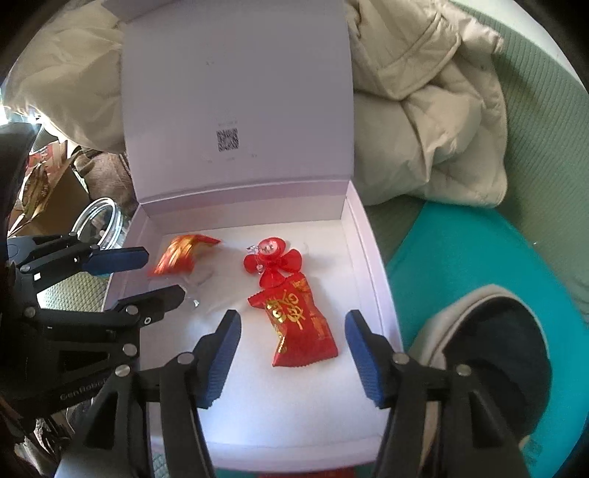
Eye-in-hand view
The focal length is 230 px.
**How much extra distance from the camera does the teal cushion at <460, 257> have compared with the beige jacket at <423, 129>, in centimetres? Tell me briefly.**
The teal cushion at <460, 257> is 3.1 centimetres farther back.

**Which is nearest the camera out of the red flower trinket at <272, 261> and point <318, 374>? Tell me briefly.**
That's point <318, 374>.

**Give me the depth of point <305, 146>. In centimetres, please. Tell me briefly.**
18.0 centimetres from the camera.

